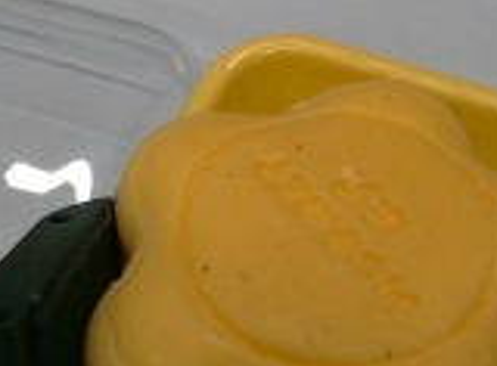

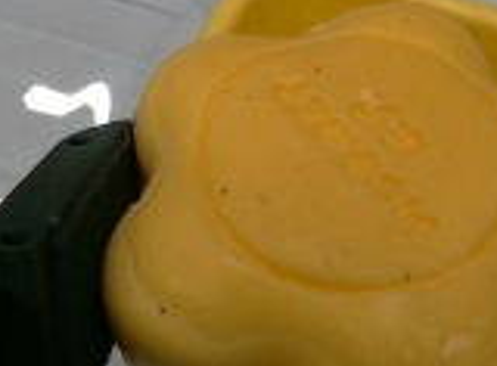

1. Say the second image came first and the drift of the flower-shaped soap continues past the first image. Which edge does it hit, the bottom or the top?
The bottom.
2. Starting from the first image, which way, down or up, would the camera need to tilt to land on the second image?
Down.
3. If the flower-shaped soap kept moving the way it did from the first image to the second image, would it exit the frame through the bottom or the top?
The top.
